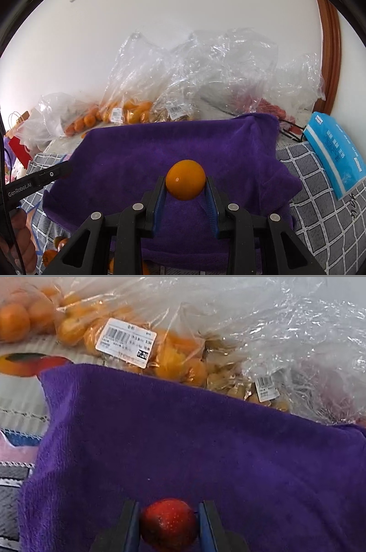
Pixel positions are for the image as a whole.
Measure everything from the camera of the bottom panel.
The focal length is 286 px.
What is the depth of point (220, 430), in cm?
24.5
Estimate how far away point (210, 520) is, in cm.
10.2
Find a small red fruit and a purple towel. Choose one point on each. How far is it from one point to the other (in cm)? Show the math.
Small red fruit: pixel (168, 526), depth: about 11.0 cm
Purple towel: pixel (210, 448), depth: about 23.6 cm
Gap across the image: about 4.4 cm
Depth gap = 23.6 - 11.0 = 12.6 cm
Distance = sqrt(gap across the image^2 + depth gap^2) = sqrt(4.4^2 + 12.6^2) = 13.3 cm
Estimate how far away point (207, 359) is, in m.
0.306
